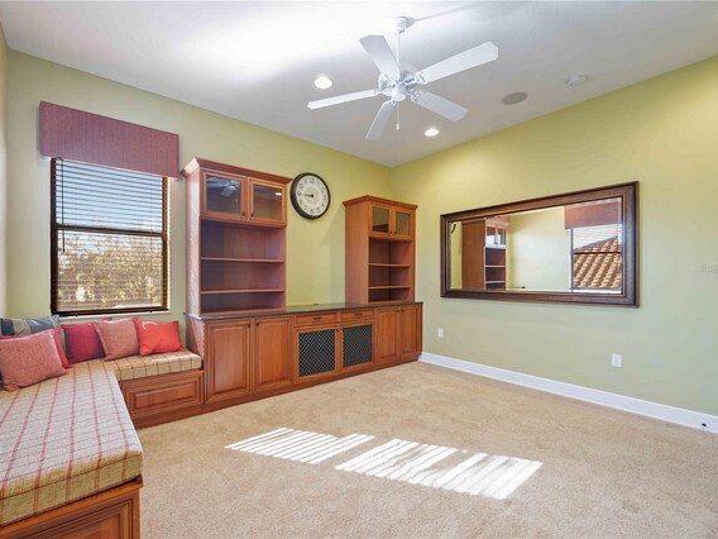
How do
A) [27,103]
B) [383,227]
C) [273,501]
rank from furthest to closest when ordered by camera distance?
[383,227] > [27,103] > [273,501]

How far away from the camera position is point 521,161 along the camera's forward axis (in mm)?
4116

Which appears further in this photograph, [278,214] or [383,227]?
[383,227]

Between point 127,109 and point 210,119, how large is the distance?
801 mm

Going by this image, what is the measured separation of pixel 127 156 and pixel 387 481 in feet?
11.3

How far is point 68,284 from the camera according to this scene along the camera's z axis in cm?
285

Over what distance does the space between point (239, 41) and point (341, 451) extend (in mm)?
3145

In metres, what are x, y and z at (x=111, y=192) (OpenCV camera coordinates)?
(-2.31, -0.71, 3.08)

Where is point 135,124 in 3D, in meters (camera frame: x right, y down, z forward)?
(-2.13, -1.38, 3.16)

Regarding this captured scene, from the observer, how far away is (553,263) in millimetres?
3893

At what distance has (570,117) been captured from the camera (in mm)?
3737

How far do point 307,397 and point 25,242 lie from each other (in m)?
2.80

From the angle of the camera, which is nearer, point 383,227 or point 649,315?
point 649,315

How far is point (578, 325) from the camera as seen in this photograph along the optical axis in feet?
12.1

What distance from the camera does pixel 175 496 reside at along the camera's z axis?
6.14 ft

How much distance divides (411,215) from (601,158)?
92.0 inches

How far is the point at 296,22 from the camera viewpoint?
240cm

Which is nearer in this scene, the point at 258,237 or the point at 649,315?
the point at 649,315

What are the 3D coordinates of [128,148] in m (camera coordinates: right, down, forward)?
(-2.15, -1.12, 3.09)

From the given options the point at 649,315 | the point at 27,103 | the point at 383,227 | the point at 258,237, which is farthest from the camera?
the point at 383,227

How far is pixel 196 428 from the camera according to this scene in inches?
108

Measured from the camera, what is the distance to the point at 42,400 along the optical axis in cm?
189

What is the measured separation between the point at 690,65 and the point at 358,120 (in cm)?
295
